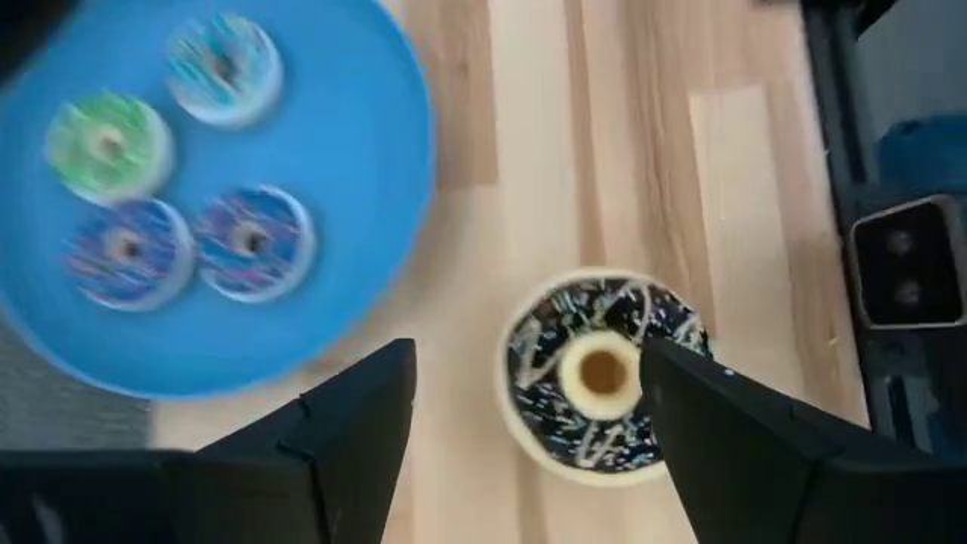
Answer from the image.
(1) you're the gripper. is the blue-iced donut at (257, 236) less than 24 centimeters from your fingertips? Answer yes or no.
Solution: Yes
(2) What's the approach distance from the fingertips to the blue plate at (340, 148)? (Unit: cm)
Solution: 10.0 centimeters
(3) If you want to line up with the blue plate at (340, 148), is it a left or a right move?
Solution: Left
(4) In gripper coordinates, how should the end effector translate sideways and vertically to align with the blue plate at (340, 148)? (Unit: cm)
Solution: Left 6.8 centimeters, up 3.7 centimeters
